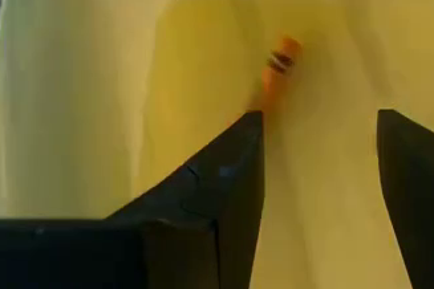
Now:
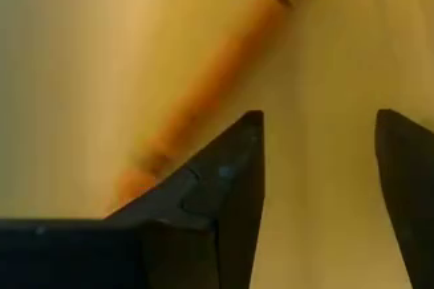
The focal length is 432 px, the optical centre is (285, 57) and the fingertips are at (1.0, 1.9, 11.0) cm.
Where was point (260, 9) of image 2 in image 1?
[268, 82]
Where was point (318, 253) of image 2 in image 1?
[314, 251]
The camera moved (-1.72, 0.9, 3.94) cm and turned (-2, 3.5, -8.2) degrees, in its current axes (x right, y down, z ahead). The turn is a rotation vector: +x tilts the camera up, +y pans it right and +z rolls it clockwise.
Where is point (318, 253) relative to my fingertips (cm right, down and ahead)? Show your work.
In image 1: (314, 251)
Lens distortion: small
With the camera's turn undone = (314, 251) rotated by (2, -3.5, 8.2) degrees = (261, 233)
Parallax in x = 261 − 318 = -57 px
Pixels from centre = 261 − 285 = -24 px
Depth = (focal length × move right − pixels from centre × move ahead) ÷ parallax = (432 × (-1.72) − (-24) × 3.94) ÷ (-57) = (-743.04 − (-94.56)) ÷ (-57) = -648.48 ÷ (-57) = 11.4 cm
Right of the camera = (x − centre x) × depth ÷ focal length = (318 − 285) × 11.4 ÷ 432 = 0.9 cm
Down from the camera = (y − centre y) × depth ÷ focal length = (253 − 57) × 11.4 ÷ 432 = 5.2 cm
From the fingertips = (right, down, depth) − fingertips = (0.9, 5.2, 11.4) − (1.0, 1.9, 11.0) = (-0.1, 3.3, 0.4) cm
Would closing now pinch that exact spot? no
